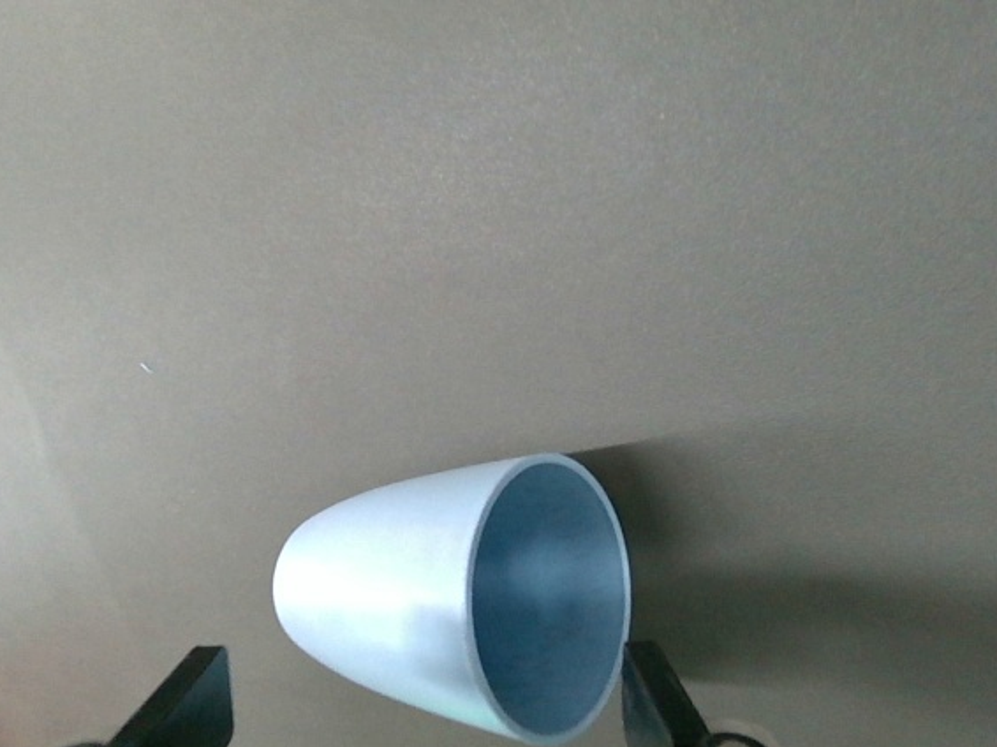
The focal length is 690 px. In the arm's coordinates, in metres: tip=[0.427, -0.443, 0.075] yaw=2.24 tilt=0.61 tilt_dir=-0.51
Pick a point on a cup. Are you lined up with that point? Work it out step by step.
Cup: pixel (464, 591)
Spot straight below the gripper: (439, 678)
Error right in the picture ≈ 0.008 m
Error up in the picture ≈ 0.027 m
Picture right, in the arm's axes = (cos(yaw), sin(yaw)) = (cos(2.24), sin(2.24)) = (-0.620, 0.784)
Picture up, in the arm's axes = (-sin(yaw), cos(yaw)) = (-0.784, -0.620)
Move = error right × picture right + error up × picture up = 0.008 × (-0.620, 0.784) + 0.027 × (-0.784, -0.620) = (-0.026, -0.010) m
Goal = tip + move = (0.427, -0.443) + (-0.026, -0.010) = (0.401, -0.453) m
Distance to move = √((-0.026)² + (-0.010)²) = 0.028 m
Lined up (within 0.02 m)? 0.028 ≥ 0.02, so no
